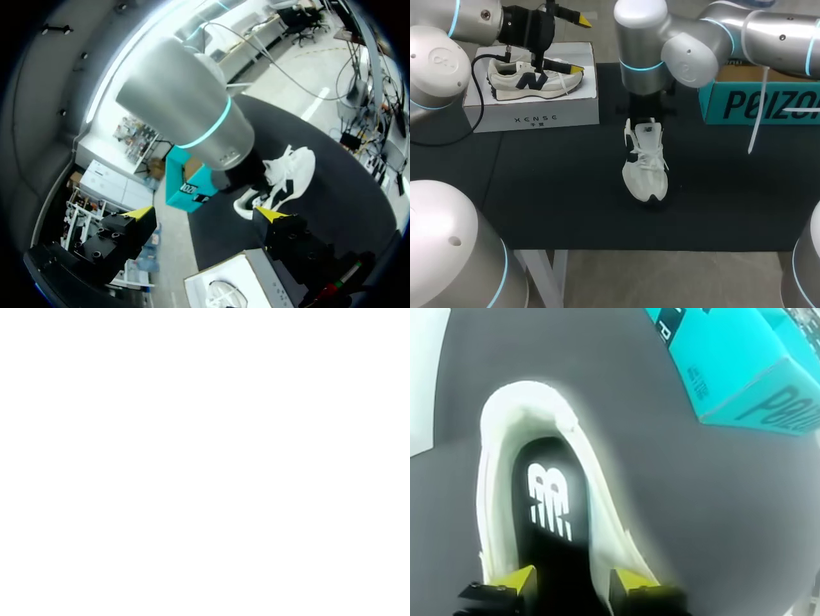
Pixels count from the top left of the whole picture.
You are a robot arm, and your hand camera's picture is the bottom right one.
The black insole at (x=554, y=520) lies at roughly fourteen centimetres from the camera.
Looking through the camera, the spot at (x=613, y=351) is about twenty-five centimetres away.
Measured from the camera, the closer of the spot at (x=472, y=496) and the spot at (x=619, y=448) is the spot at (x=472, y=496).
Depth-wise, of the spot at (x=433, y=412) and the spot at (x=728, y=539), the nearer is the spot at (x=433, y=412).
